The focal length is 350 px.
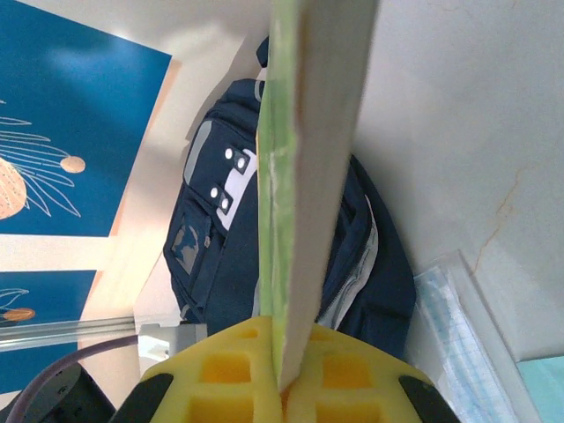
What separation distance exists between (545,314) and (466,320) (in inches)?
2.02

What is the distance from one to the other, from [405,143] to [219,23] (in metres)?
0.313

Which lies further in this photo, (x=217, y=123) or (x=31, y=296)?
(x=31, y=296)

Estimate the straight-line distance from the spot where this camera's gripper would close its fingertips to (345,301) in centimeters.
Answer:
19.7

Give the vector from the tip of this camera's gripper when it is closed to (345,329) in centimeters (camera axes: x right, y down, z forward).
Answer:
(5.1, 6.1, 18.6)

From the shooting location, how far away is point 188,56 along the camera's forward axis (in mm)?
485

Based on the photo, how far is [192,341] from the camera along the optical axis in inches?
9.61

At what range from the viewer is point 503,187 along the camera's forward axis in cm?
24.4

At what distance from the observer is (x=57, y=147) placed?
0.521 m

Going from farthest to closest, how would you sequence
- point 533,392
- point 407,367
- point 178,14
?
point 178,14 → point 533,392 → point 407,367

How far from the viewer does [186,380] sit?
2.41 inches

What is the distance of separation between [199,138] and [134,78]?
122 mm

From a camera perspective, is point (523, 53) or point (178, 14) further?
point (178, 14)

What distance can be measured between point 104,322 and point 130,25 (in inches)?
32.83

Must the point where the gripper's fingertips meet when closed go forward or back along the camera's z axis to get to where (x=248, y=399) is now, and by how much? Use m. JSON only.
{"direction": "back", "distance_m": 0.036}

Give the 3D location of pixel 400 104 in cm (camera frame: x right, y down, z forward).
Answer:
(11.1, -9.9, 31.9)

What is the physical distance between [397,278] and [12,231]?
2.186 feet

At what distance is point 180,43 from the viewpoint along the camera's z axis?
46.7 cm

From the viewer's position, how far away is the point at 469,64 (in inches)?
10.65

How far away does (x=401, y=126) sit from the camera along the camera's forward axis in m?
0.317

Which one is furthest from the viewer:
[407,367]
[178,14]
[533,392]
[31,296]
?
[31,296]

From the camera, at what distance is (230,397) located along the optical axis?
0.059 m

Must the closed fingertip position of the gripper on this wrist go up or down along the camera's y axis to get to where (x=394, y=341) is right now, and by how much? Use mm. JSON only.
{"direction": "down", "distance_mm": 69}

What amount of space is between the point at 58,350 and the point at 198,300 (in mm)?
649

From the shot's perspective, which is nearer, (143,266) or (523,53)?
(523,53)

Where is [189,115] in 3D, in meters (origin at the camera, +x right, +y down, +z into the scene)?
(-0.148, -0.155, 0.561)

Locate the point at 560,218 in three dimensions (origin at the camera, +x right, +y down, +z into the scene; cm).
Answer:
(17.7, 0.5, 21.6)
